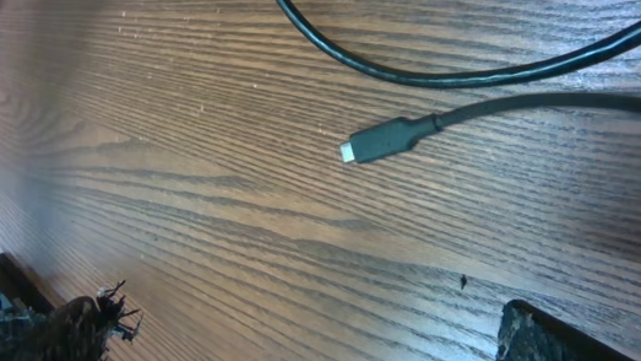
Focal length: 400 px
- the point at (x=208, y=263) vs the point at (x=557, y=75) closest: the point at (x=557, y=75)
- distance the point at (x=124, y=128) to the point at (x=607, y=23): 26.4 centimeters
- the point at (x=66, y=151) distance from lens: 32.9 centimeters
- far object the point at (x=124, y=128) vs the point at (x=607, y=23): the point at (x=124, y=128)
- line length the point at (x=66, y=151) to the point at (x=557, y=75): 35.5 centimeters
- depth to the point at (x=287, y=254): 19.0 centimeters
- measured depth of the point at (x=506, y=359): 9.5 centimeters
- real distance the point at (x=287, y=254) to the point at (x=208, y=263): 6.3 centimeters
